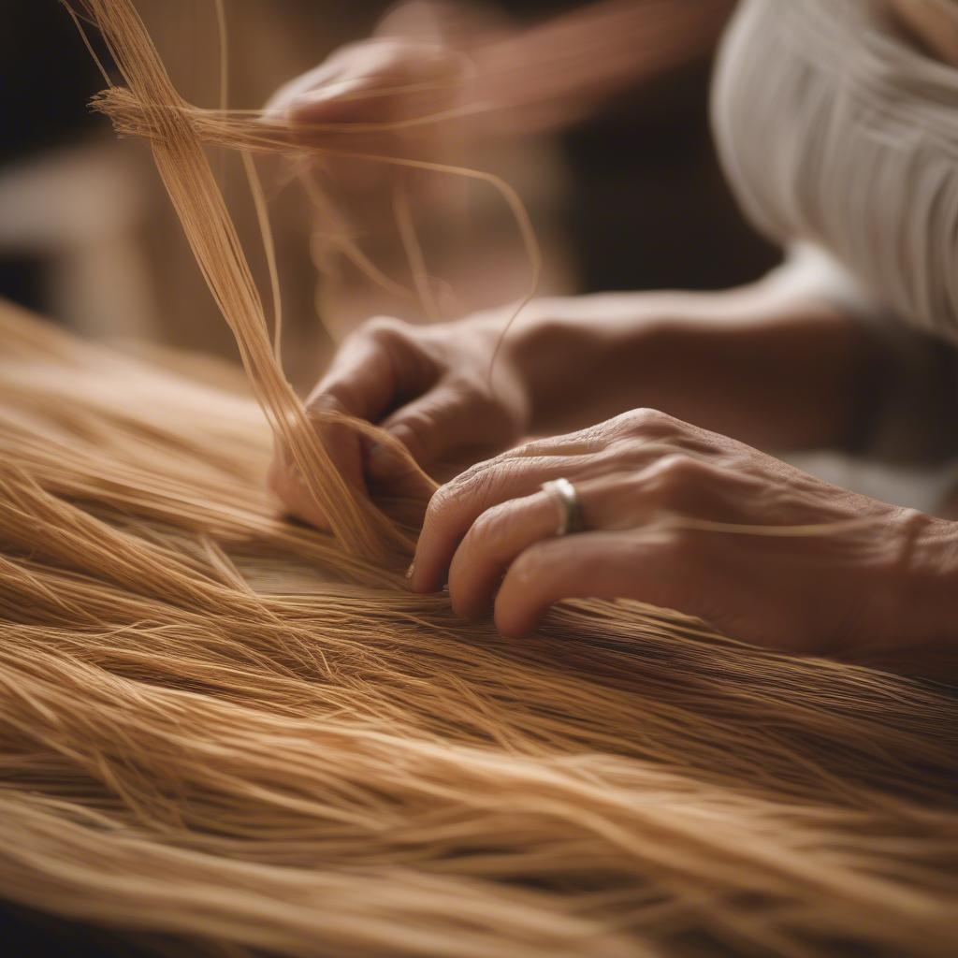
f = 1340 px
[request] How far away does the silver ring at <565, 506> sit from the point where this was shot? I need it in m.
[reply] Estimated at 0.457 meters.
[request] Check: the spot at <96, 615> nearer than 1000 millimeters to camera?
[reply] yes
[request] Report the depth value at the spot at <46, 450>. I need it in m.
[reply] The camera is 0.593 meters from the spot at <46, 450>.
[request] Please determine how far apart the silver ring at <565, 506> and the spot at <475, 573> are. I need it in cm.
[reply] roughly 4.4 centimeters
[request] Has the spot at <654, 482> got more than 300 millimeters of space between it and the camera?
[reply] yes
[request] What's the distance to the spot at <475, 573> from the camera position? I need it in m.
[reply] Depth: 0.477 meters.
